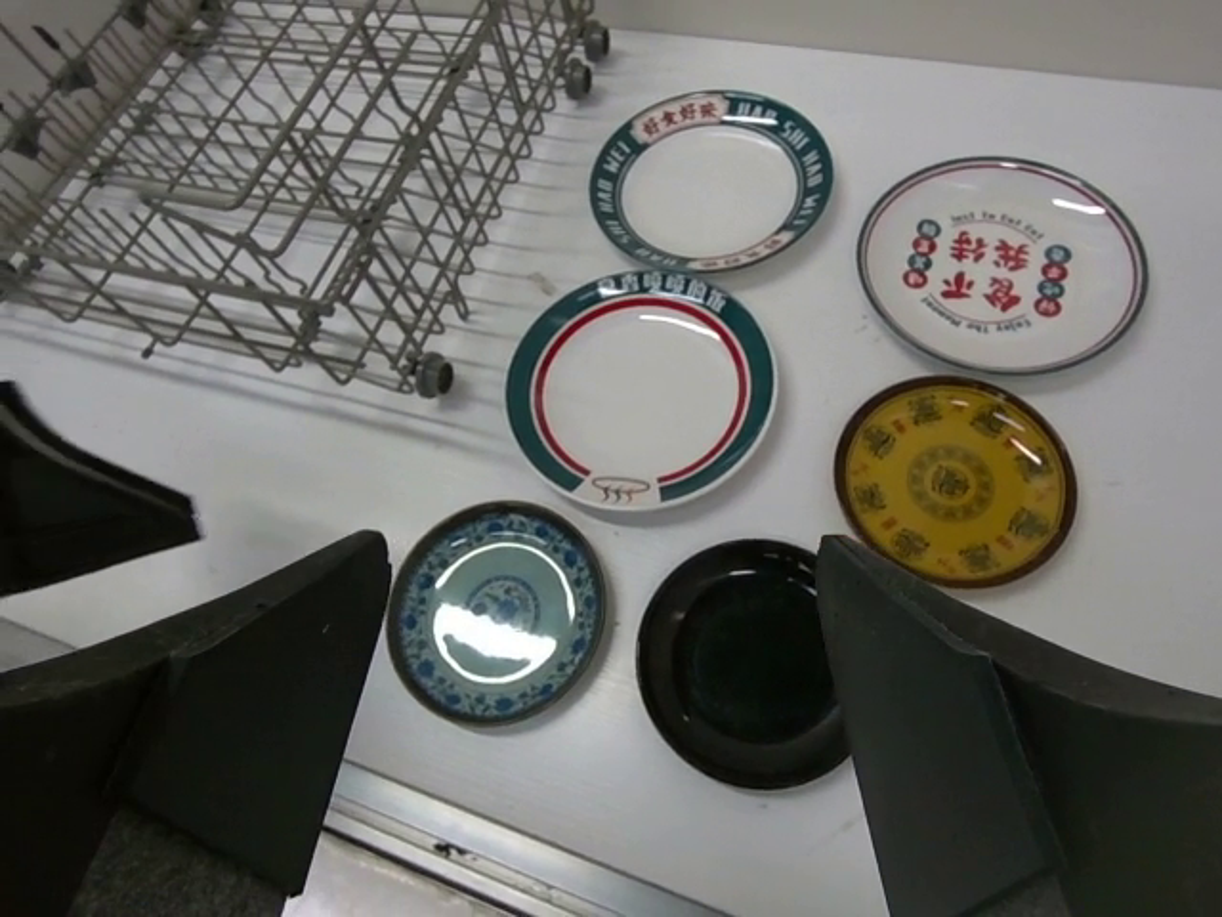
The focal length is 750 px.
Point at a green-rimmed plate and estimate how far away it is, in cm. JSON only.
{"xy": [642, 381], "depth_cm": 56.2}
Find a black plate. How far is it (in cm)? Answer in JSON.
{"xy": [732, 660], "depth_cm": 47.2}
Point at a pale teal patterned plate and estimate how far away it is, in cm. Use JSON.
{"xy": [499, 600], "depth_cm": 51.2}
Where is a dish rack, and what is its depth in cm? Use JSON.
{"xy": [184, 157], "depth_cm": 73.1}
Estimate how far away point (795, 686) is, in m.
0.460
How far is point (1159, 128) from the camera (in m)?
0.597
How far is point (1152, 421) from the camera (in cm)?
50.0
